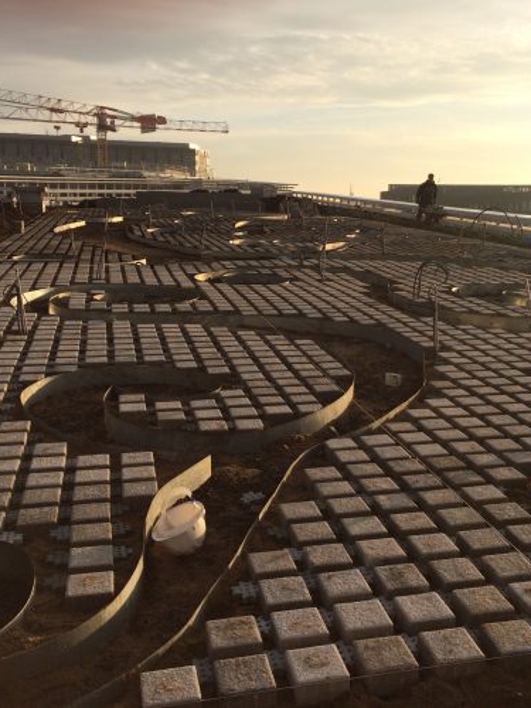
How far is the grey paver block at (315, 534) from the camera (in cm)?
597.7
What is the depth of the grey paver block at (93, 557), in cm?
544.1
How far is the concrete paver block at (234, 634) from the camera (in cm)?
469.1
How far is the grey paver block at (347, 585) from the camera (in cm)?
521.1
